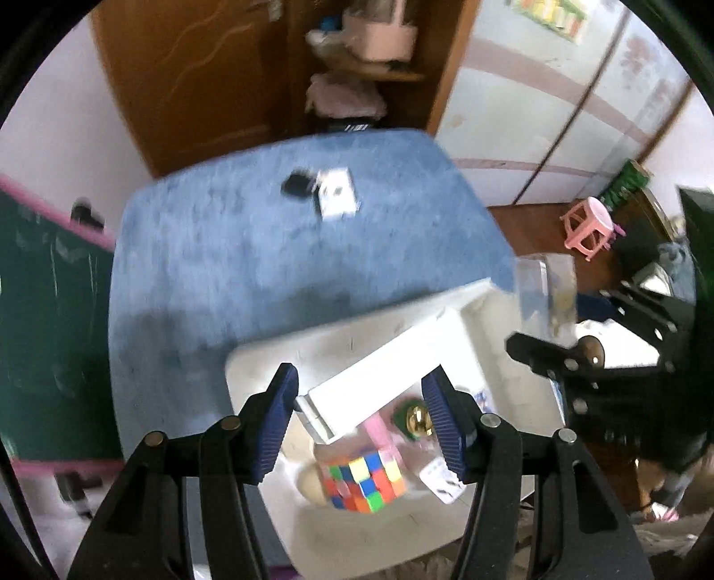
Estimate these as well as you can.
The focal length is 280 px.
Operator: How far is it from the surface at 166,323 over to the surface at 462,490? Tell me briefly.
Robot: The 3D distance between the surface at 166,323 and the surface at 462,490 comes to 15.9in.
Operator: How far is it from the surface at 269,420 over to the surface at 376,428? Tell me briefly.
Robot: The 3D distance between the surface at 269,420 and the surface at 376,428 comes to 8.5in.
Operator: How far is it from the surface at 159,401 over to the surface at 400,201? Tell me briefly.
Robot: The 3D distance between the surface at 159,401 and the surface at 400,201 comes to 17.7in.
